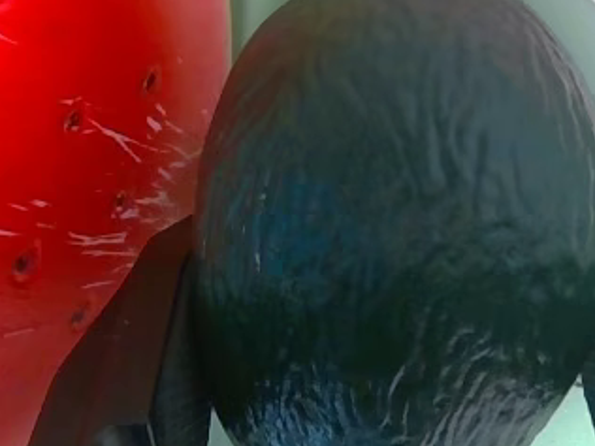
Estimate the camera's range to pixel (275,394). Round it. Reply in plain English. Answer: 4 inches, roughly.
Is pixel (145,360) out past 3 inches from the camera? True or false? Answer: True
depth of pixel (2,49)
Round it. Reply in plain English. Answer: 4 inches, roughly.
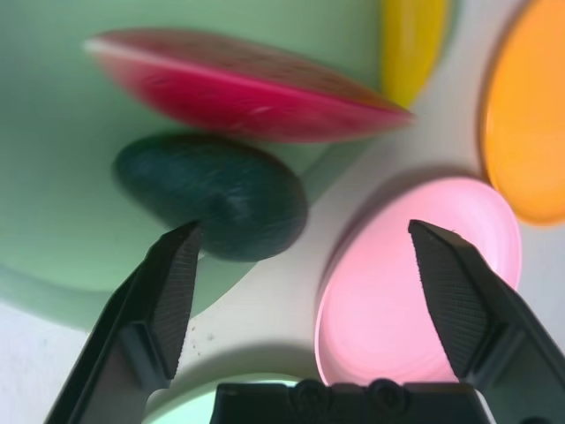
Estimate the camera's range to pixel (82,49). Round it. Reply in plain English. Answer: 6 inches, roughly.
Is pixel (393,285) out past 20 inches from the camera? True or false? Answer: False
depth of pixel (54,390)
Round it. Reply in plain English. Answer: 8 inches, roughly.
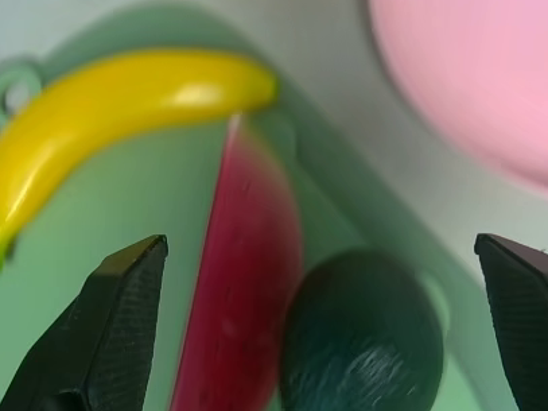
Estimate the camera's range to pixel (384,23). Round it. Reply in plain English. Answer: 9 inches, roughly.
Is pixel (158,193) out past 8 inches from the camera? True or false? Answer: True
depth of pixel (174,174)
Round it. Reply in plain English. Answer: 10 inches, roughly.
